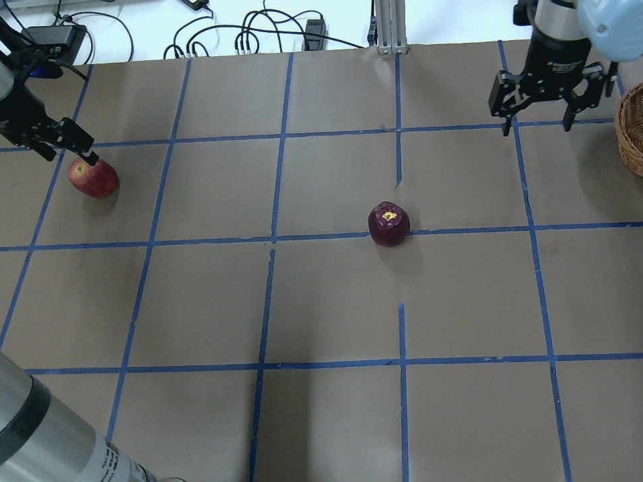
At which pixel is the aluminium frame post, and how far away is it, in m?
(390, 15), 0.973 m
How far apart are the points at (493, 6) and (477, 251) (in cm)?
73.9
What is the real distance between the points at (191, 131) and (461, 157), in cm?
58.0
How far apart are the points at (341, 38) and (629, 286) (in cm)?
89.9
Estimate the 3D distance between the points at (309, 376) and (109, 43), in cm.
108.0
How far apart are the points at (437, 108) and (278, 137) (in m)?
0.342
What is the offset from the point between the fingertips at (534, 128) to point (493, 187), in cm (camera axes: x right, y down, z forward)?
-1.5, 6.4, 20.9
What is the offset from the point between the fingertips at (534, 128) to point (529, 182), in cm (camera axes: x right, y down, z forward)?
5.4, 5.5, 20.8
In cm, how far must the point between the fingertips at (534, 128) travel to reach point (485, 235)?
23.5
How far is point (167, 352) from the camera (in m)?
0.810
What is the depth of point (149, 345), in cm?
82.3
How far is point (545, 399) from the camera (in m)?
0.748
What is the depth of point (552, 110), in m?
0.984
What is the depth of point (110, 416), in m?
0.773
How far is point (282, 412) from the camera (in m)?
0.766
